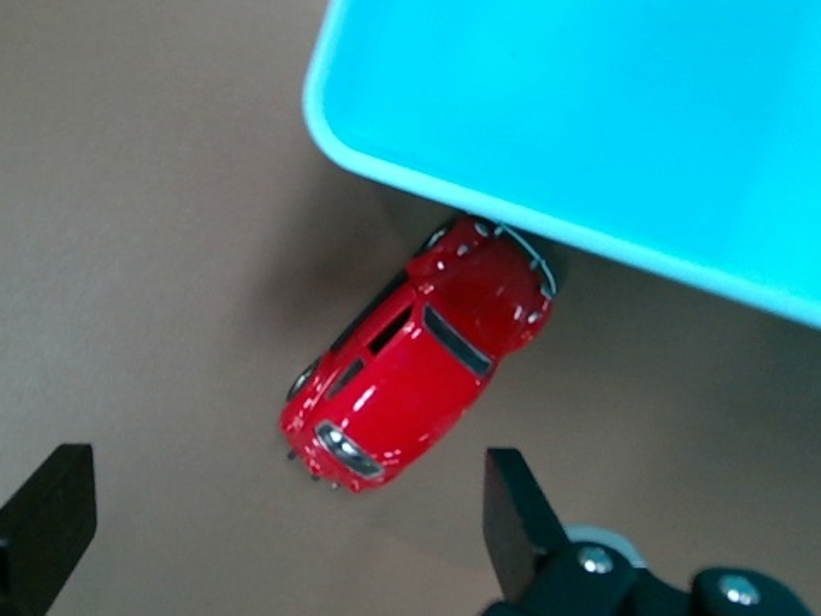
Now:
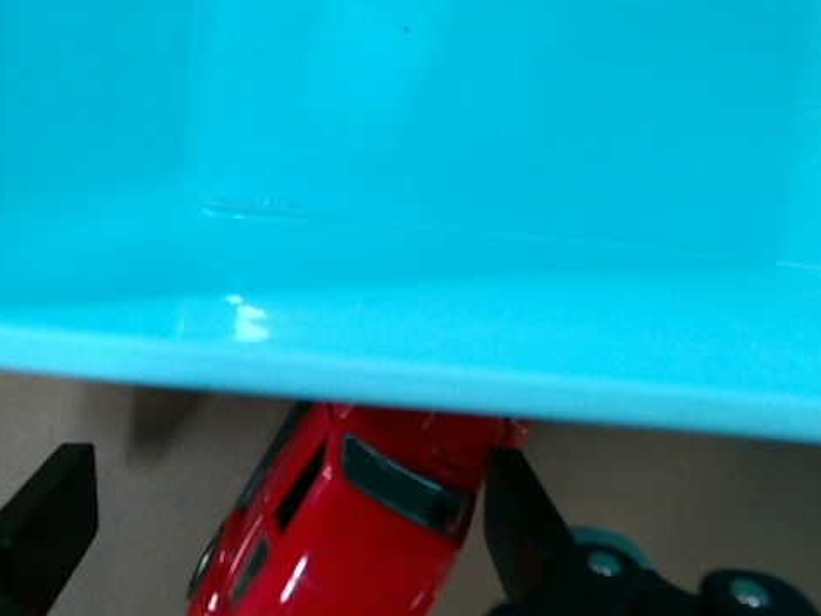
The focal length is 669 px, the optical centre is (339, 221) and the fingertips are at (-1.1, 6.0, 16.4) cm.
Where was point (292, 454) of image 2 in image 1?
[385, 312]
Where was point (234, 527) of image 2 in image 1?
[330, 358]
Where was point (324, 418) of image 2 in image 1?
[412, 292]
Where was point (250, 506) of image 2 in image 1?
[345, 344]
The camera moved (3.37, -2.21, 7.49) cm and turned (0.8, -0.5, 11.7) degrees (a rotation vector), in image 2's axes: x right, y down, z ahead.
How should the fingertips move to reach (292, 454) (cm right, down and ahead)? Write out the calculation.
Same point in image 1: (385, 312)
Lens distortion: small
Without the rotation = (385, 312) rotated by (-0.8, 0.5, -11.7) degrees = (409, 310)
Disparity in y = 310 - 454 = -144 px
Pixels from centre = 310 - 221 = 89 px
Depth = (focal length * move down - pixels from centre * move ahead) / disparity = (669 * (-2.21) - 89 * 7.49) / (-144) = (-1478.49 - 666.61) / (-144) = -2145.1 / (-144) = 14.9 cm
Right of the camera = (x - centre x) * depth / focal length = (292 - 339) * 14.9 / 669 = -1.0 cm
Down from the camera = (y - centre y) * depth / focal length = (454 - 221) * 14.9 / 669 = 5.2 cm
Offset = (right, down, depth) - fingertips = (-1.0, 5.2, 14.9) - (-1.1, 6.0, 16.4) = (0.1, -0.8, -1.5) cm
Between the fingers? yes
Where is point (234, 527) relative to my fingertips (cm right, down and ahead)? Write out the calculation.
Same point in image 1: (330, 358)
Lens distortion: small
Without the rotation = (330, 358) rotated by (-0.8, 0.5, -11.7) degrees = (365, 366)
Disparity in y = 366 - 527 = -161 px
Pixels from centre = 366 - 221 = 145 px
Depth = (focal length * move down - pixels from centre * move ahead) / disparity = (669 * (-2.21) - 145 * 7.49) / (-161) = (-1478.49 - 1086.05) / (-161) = -2564.54 / (-161) = 15.9 cm
Right of the camera = (x - centre x) * depth / focal length = (234 - 339) * 15.9 / 669 = -2.5 cm
Down from the camera = (y - centre y) * depth / focal length = (527 - 221) * 15.9 / 669 = 7.3 cm
Offset = (right, down, depth) - fingertips = (-2.5, 7.3, 15.9) - (-1.1, 6.0, 16.4) = (-1.4, 1.3, -0.5) cm
Between the fingers? maybe
